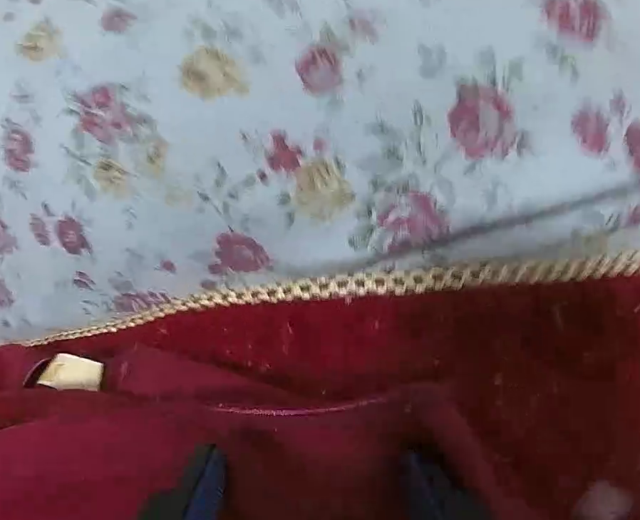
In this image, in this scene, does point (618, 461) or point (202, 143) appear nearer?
point (618, 461)

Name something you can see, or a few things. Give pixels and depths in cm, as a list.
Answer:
- pale label [70, 373]: 18.6 cm
- small crimson garment [93, 460]: 12.2 cm

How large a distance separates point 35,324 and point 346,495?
23.8 centimetres

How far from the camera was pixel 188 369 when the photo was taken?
17.0 cm

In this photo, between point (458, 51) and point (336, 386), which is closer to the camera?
point (458, 51)

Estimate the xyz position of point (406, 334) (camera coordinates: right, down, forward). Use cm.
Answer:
(3.5, 2.9, 17.1)

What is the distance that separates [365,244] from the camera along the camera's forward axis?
0.584 feet

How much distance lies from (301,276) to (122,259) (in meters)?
0.093

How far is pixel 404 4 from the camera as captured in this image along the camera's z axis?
0.459 feet

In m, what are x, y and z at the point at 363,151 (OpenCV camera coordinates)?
(0.016, -0.041, 0.161)

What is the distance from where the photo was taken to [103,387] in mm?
177

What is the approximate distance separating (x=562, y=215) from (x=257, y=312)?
0.449 ft

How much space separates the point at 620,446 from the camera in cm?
11.3

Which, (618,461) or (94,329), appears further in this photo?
(94,329)

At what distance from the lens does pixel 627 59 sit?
12.4 centimetres

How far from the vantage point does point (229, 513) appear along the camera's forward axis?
110mm

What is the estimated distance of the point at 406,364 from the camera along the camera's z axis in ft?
0.537

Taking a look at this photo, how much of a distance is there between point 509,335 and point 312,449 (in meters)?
0.089
